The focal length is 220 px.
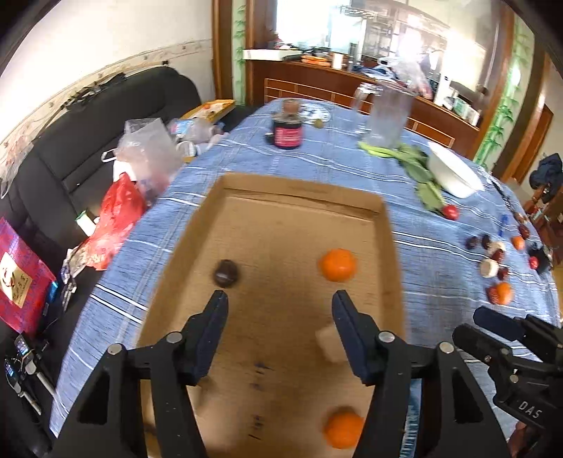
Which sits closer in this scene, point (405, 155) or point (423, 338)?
point (423, 338)

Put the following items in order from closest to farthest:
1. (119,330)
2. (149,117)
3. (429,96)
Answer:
(119,330) → (429,96) → (149,117)

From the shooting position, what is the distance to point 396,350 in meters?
0.064

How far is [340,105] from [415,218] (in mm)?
787

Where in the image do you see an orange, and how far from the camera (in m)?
[337,265], 0.194 m

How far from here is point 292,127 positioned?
1.079ft

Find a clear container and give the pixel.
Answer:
(388, 116)

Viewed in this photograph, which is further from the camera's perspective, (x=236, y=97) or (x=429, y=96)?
(x=236, y=97)

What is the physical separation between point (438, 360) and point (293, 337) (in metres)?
0.135

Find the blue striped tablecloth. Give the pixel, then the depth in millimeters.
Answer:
[316,159], 346 millimeters

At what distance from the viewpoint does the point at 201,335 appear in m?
0.076

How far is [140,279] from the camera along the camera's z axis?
18.8cm

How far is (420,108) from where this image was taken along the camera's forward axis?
2.137 ft

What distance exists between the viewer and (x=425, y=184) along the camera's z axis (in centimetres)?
33.1

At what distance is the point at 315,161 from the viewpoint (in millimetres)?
341

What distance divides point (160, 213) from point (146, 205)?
427 mm

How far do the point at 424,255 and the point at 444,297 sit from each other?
6.3 cm

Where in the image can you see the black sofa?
(105, 116)

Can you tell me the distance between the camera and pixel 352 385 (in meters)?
0.146

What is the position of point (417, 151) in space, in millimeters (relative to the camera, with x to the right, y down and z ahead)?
(312, -196, 393)

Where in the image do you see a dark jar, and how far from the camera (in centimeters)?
(286, 129), 33.2 centimeters

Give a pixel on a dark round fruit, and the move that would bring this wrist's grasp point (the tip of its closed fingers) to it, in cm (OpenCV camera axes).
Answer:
[226,274], offset (-4.8, -0.2, 5.8)

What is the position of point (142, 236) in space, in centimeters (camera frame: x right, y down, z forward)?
(-16.6, -0.1, 22.2)
